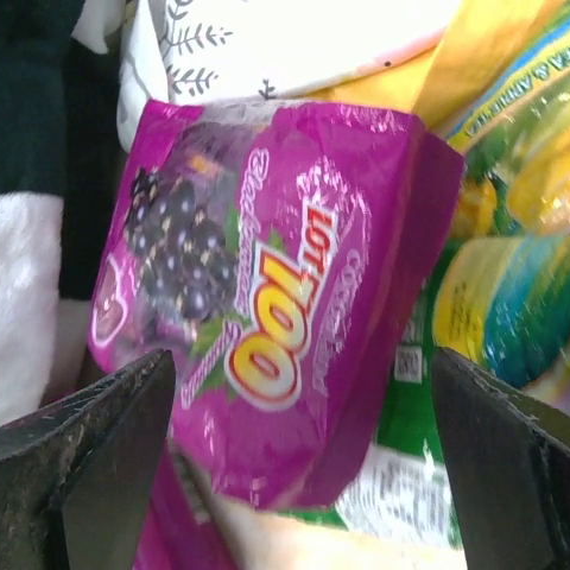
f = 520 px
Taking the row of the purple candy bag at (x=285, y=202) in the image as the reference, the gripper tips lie below it.
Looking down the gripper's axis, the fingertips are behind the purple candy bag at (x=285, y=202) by 2 inches.
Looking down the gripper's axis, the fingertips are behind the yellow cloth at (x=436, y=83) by 5 inches.
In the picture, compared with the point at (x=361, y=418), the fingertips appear higher.
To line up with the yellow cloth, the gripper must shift right.
